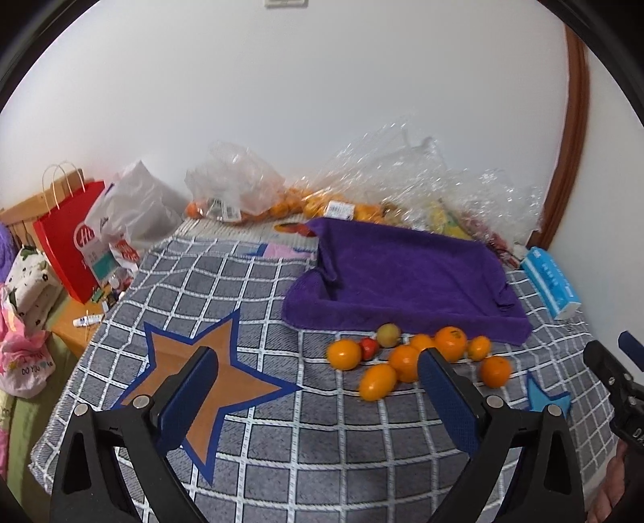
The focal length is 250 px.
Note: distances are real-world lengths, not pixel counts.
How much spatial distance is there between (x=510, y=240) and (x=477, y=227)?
14.9cm

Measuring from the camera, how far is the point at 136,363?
0.685 ft

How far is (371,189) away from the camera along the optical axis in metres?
0.47

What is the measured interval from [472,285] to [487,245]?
0.479ft

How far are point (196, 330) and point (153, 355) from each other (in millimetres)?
61

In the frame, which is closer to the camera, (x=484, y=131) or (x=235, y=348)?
(x=235, y=348)

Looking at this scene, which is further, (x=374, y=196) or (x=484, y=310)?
(x=374, y=196)

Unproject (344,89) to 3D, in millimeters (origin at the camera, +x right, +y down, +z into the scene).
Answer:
(54, -387, 392)

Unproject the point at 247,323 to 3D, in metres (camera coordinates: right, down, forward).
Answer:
(-0.081, 0.050, 0.276)

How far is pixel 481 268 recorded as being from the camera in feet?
1.29

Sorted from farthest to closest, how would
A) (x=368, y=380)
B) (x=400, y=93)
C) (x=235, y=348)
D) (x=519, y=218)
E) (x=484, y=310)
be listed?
(x=519, y=218) > (x=400, y=93) > (x=484, y=310) > (x=235, y=348) > (x=368, y=380)

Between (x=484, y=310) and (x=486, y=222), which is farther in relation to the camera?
(x=486, y=222)

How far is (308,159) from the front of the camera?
0.50m

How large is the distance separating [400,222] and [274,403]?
38.5cm

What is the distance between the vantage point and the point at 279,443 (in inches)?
6.94

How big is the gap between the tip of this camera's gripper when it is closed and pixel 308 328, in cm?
15.3

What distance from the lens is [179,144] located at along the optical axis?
0.46 m

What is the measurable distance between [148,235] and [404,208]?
556 mm

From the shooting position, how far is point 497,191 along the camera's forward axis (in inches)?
13.78

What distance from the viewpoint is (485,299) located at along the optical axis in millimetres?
339

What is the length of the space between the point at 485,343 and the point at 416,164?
0.38 meters

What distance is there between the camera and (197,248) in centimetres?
37.1

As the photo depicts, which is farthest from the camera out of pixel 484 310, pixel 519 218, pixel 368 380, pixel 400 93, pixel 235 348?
pixel 519 218

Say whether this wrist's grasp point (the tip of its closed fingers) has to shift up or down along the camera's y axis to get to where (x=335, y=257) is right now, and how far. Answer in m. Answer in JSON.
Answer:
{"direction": "up", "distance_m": 0.070}

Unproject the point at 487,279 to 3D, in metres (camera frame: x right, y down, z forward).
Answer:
(0.304, 0.000, 0.370)

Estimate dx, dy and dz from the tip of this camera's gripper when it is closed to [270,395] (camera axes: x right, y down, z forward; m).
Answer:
(-0.044, 0.075, 0.082)

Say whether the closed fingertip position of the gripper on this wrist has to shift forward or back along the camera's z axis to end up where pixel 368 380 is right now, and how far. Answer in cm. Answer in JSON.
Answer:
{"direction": "forward", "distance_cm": 8.6}
